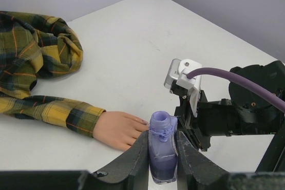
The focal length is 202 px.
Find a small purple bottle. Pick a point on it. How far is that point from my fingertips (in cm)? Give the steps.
Where the fingertips would meet: pixel (163, 135), depth ≈ 14.9 cm
Small purple bottle: pixel (163, 148), depth ≈ 11.9 cm
Ahead = object depth − fingertip depth = 11.9 − 14.9 = -3.0 cm
Right of the fingertips ≈ 0.0 cm
Down from the fingertips ≈ 0.4 cm
Total distance = √(ahead² + right² + down²) = √((-3.0)² + 0.0² + 0.4²) = 3.0 cm
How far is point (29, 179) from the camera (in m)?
0.033
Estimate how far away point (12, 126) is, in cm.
41.9
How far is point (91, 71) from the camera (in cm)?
54.0
